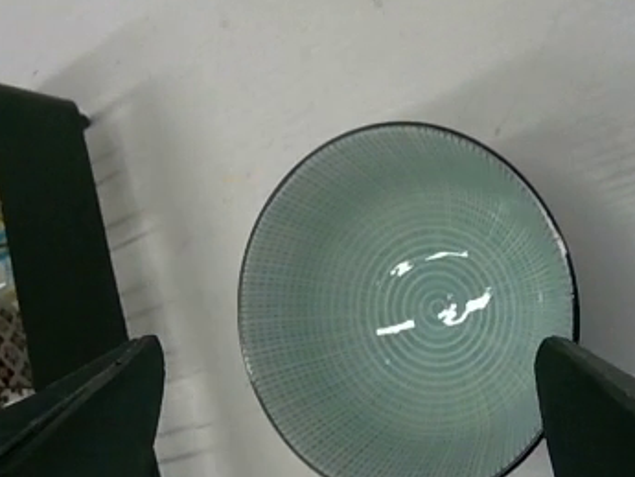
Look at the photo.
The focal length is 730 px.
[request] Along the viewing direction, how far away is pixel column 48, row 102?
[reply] around 13.1in
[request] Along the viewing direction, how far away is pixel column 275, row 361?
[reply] around 9.4in
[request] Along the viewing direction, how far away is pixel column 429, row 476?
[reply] around 8.2in
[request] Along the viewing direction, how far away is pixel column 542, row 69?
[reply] around 9.7in
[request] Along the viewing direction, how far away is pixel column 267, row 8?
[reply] around 12.3in
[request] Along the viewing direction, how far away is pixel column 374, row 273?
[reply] around 10.2in
